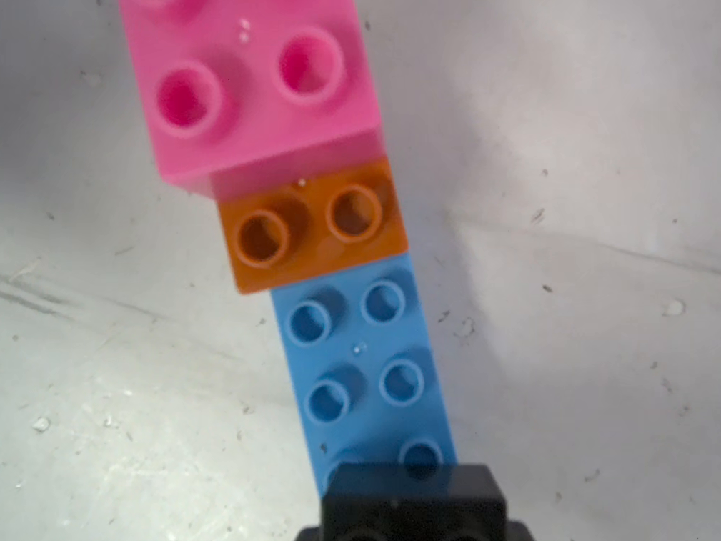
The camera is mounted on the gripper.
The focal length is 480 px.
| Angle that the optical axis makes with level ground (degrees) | 84 |
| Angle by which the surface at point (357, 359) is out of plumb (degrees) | 87 |
